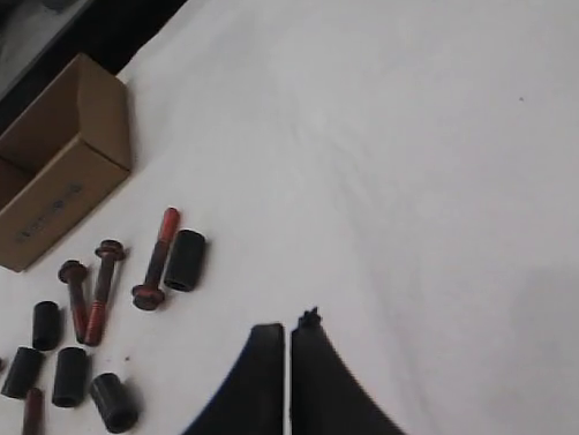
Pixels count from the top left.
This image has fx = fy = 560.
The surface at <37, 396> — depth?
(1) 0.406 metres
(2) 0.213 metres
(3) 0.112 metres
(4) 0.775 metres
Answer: (1) 0.406 metres
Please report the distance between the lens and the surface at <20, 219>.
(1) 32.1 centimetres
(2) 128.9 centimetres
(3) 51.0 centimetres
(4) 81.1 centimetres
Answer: (3) 51.0 centimetres
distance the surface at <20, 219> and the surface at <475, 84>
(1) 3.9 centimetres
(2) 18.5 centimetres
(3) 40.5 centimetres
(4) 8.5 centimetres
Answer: (3) 40.5 centimetres
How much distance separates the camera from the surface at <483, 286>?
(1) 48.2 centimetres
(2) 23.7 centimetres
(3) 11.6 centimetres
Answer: (2) 23.7 centimetres
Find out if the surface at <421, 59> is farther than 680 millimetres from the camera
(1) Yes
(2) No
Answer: (2) No
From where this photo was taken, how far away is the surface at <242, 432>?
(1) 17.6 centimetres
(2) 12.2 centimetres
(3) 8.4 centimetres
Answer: (3) 8.4 centimetres
